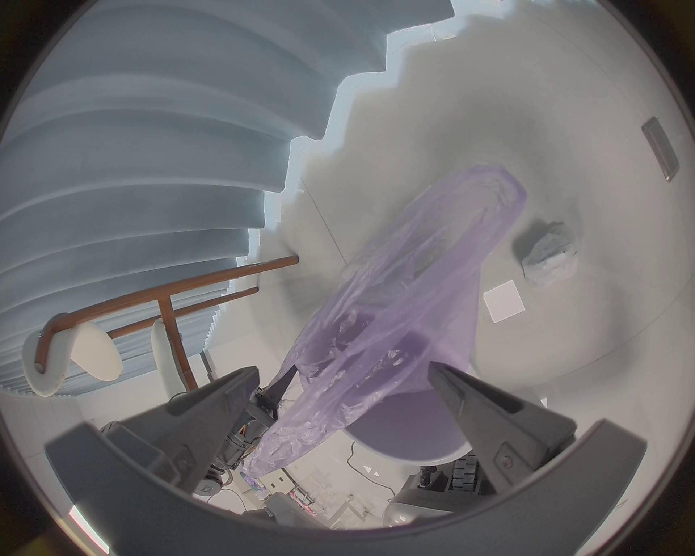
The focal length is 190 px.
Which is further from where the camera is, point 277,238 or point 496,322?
point 277,238

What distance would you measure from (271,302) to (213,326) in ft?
4.68

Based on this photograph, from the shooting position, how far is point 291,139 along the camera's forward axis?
45.7 centimetres

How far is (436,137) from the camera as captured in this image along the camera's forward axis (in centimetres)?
29.1

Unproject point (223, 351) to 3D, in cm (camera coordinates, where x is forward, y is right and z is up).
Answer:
(162.6, -124.2, -72.9)

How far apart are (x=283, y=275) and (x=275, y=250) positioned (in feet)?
0.32

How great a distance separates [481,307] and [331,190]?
443 millimetres

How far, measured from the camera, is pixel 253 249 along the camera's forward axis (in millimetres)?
763

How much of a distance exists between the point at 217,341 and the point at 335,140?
210.1 cm

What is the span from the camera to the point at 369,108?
1.156 ft

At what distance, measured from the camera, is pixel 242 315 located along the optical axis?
1015 mm

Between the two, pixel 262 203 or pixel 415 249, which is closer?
pixel 415 249

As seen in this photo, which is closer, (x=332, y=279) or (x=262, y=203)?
(x=332, y=279)

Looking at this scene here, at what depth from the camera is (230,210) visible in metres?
0.52

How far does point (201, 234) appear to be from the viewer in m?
0.57

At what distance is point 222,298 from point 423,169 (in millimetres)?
815

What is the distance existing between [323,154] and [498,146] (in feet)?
1.37

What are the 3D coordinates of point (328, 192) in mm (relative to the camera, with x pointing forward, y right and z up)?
(474, -47, 231)

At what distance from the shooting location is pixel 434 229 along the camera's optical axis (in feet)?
1.10

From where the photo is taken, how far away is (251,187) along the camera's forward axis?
0.46 meters

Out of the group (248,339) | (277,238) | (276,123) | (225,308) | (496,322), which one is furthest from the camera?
(225,308)

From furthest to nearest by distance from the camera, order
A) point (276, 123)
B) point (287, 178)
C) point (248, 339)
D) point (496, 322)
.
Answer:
point (248, 339) → point (287, 178) → point (276, 123) → point (496, 322)

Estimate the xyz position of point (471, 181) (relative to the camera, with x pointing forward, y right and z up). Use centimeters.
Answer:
(27.6, 22.7, 17.5)
